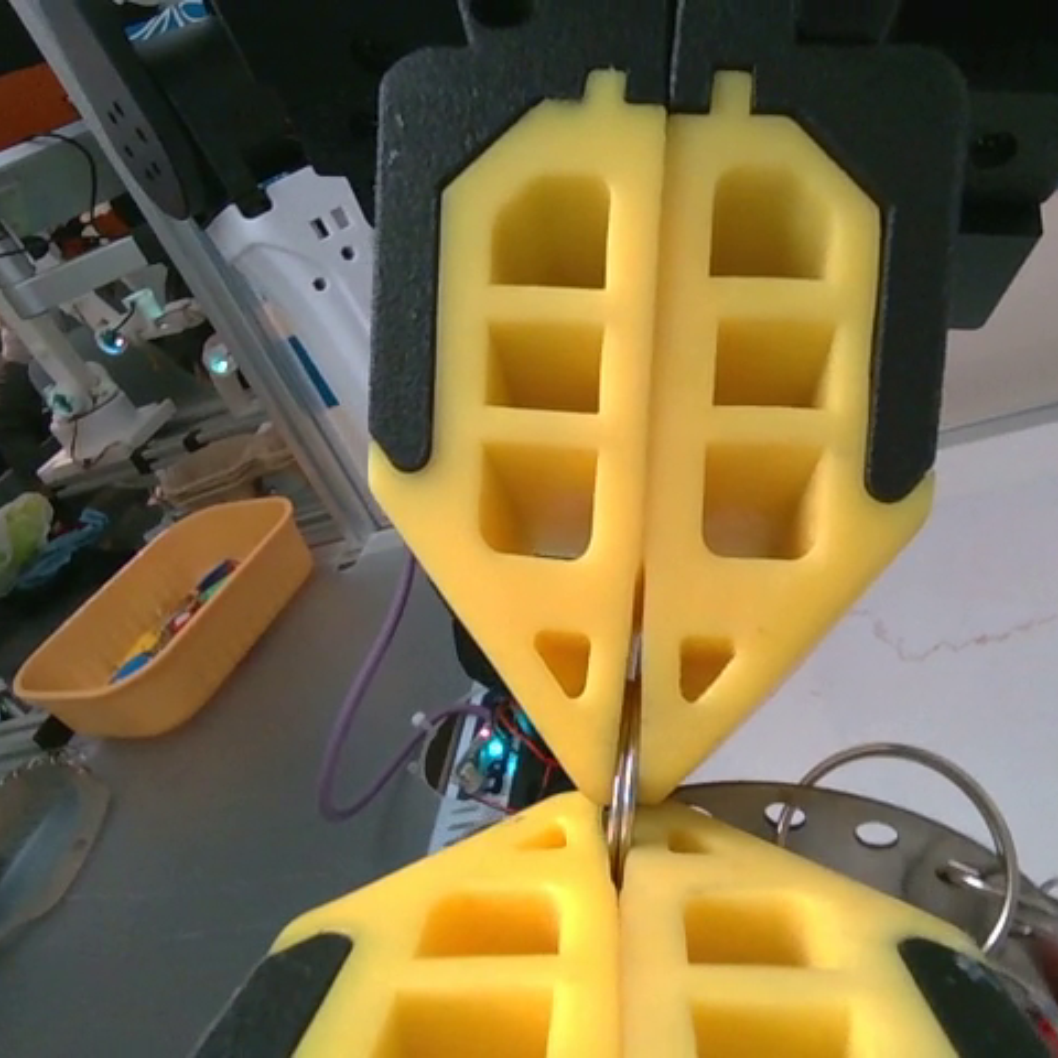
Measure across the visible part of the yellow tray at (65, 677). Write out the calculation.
Physical span ≈ 23.2 cm
Edges: (71, 724), (292, 512)
Apparent span = sqrt((292 - 71)^2 + (724 - 512)^2) = 306 px
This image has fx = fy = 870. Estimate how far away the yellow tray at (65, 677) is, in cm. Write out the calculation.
Distance from the camera = focal length * physical span / apparent span = 870 * 23.2 / 306 = 66.0 cm
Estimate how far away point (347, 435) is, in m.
0.778
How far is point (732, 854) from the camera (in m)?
0.077
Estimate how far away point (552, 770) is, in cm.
48.5
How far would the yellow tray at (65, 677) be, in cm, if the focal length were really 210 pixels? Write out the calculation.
Distance from the camera = focal length * physical span / apparent span = 210 * 23.2 / 306 = 15.9 cm
